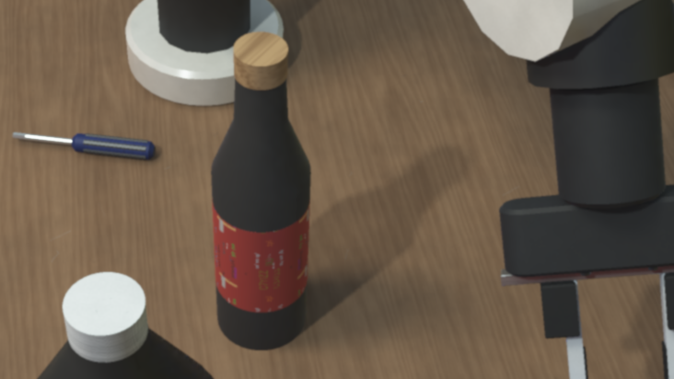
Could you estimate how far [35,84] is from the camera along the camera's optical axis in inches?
40.20

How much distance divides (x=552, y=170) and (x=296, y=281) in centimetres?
26.2

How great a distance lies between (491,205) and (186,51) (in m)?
0.27

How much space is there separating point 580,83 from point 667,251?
0.10m

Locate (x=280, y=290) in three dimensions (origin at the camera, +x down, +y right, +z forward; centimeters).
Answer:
(6.3, -3.6, 80.3)

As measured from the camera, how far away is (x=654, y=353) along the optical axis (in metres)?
0.85

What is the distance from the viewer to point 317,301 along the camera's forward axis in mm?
875

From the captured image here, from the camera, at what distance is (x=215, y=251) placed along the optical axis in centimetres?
80.2

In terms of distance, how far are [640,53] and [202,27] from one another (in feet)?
1.49

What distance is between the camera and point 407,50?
1070 millimetres

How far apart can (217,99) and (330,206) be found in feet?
0.45

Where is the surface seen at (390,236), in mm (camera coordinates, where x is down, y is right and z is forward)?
(34, 39, 920)

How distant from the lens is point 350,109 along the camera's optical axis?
3.330 feet

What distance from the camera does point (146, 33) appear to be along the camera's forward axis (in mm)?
1016

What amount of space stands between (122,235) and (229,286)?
0.14 metres

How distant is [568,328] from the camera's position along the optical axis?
67.0 centimetres

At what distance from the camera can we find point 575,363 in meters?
0.68

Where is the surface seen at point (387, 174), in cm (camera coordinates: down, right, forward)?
(-1.1, 3.8, 96.5)
